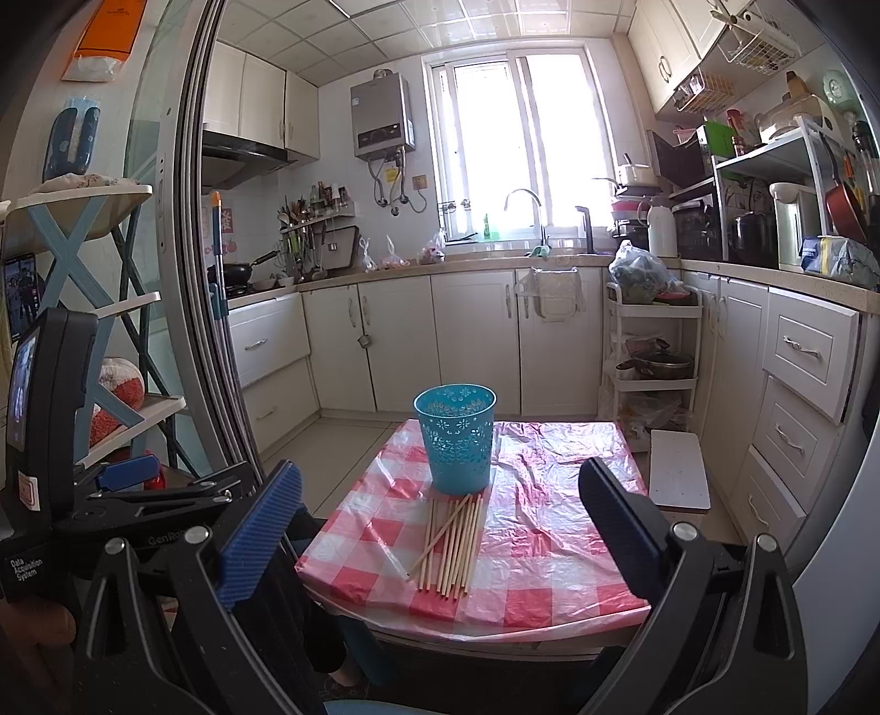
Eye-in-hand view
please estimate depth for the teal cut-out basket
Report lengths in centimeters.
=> It's 49.5 cm away.
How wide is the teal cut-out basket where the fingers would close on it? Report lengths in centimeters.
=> The teal cut-out basket: about 10.7 cm.
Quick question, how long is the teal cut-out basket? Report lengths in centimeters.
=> 19.2 cm.
